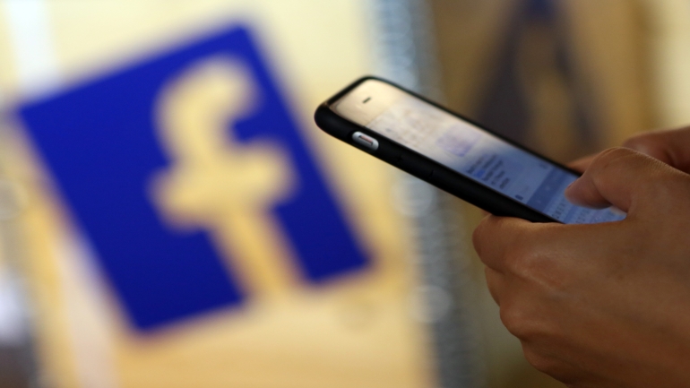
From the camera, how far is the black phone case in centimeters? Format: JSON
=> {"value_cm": 27.2}
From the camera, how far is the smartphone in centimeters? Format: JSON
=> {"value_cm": 29.2}
